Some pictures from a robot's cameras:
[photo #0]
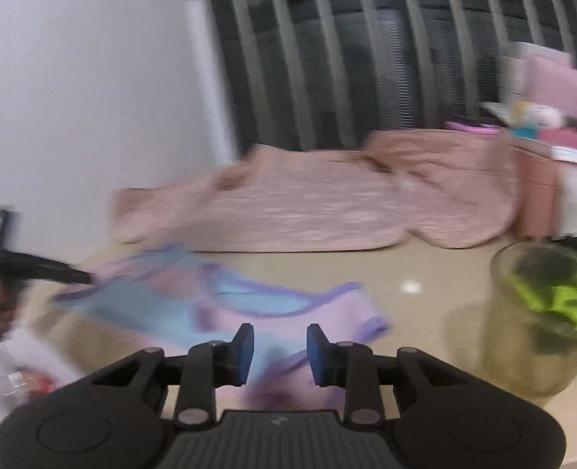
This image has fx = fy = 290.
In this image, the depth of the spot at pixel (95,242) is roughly 64.3 cm.
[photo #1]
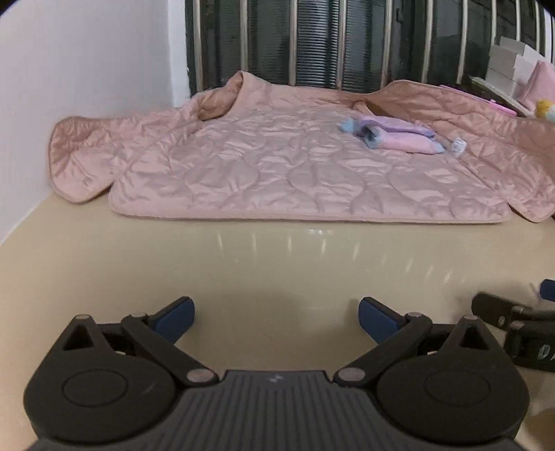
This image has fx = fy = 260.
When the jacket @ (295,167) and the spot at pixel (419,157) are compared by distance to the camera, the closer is the jacket @ (295,167).
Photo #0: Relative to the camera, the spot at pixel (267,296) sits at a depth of 31.7 cm.
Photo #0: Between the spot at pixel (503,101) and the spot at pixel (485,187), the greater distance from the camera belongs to the spot at pixel (503,101).
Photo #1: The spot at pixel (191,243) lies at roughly 20.8 cm from the camera.
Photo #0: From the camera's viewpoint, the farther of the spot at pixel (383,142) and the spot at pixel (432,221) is the spot at pixel (383,142).
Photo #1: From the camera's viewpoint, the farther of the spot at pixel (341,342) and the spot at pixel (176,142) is the spot at pixel (176,142).
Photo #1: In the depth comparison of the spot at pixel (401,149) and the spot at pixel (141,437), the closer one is the spot at pixel (141,437).
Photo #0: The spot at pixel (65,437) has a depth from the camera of 3.5 cm.
